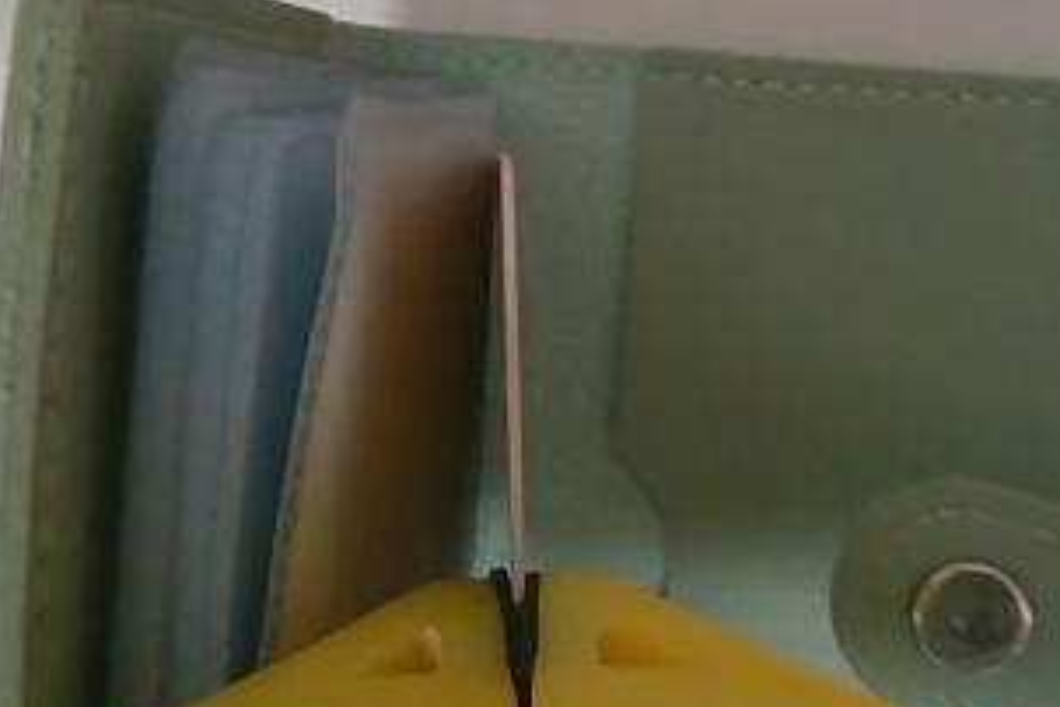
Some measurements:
Input: To move the card holder @ x=827, y=295 closer to the middle of the picture, which way would it have to go, right or left?
1) left
2) right
Output: 1
Input: Which way does the silver snap @ x=974, y=610 travel if it's shoved inward, toward the photo's middle, left or right?
1) left
2) right
Output: 1
